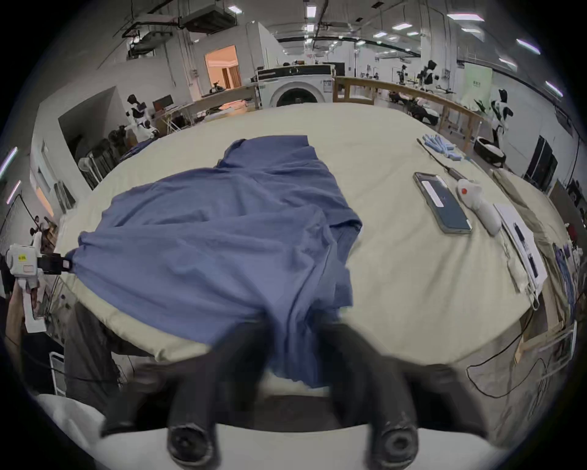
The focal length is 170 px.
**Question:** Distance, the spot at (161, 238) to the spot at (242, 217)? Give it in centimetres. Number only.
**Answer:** 15.0

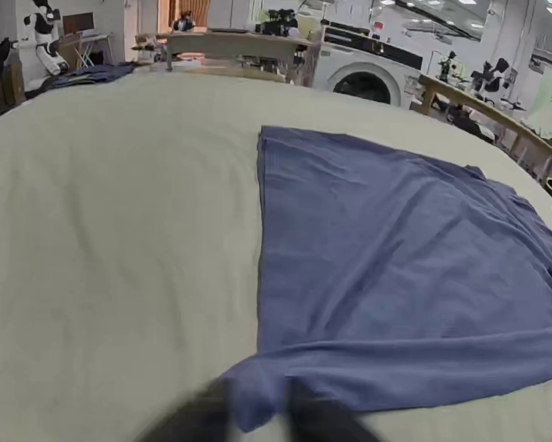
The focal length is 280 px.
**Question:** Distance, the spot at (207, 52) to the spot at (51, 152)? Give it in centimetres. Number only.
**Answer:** 133.1

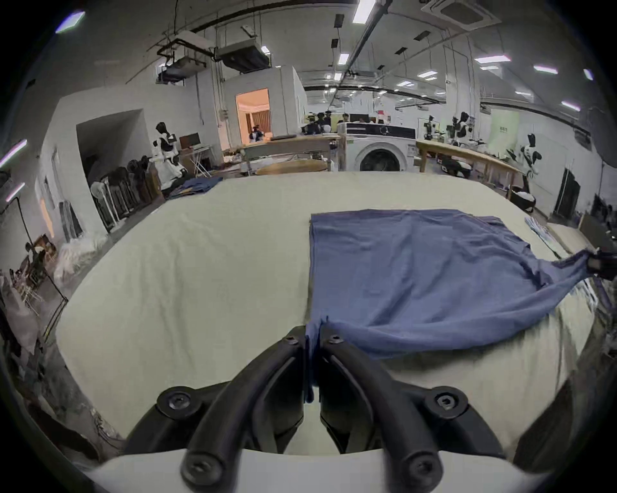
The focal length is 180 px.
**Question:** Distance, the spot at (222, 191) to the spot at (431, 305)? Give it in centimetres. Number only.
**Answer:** 86.2

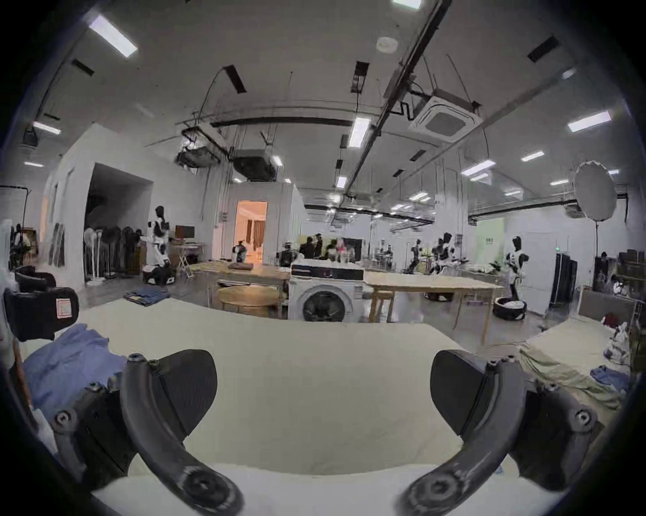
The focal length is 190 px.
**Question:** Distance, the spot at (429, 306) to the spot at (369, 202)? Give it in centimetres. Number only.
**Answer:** 580.6

